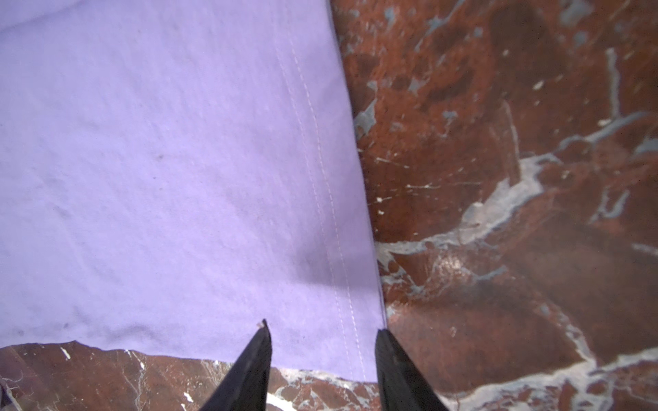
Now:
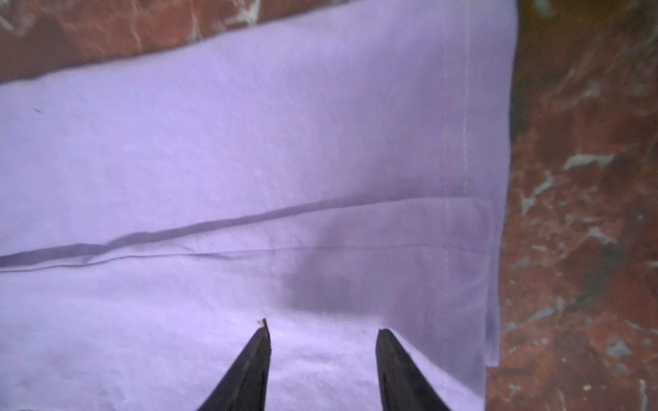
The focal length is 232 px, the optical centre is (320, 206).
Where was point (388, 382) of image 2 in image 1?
on the gripper
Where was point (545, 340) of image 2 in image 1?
[479, 30]
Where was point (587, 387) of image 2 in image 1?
[539, 84]
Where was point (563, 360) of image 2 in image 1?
[505, 52]
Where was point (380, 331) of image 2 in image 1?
on the gripper
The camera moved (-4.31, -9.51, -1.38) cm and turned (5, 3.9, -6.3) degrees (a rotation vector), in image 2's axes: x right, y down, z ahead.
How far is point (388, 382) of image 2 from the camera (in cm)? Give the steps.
Match in image 1: it moves with the camera, so can't triangulate
Estimated depth ~ 8.0 cm
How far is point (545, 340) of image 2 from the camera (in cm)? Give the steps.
Match in image 1: (479, 30)
Lens distortion: small, but non-square pixels can throw off triangulation
Estimated depth ~ 9.8 cm
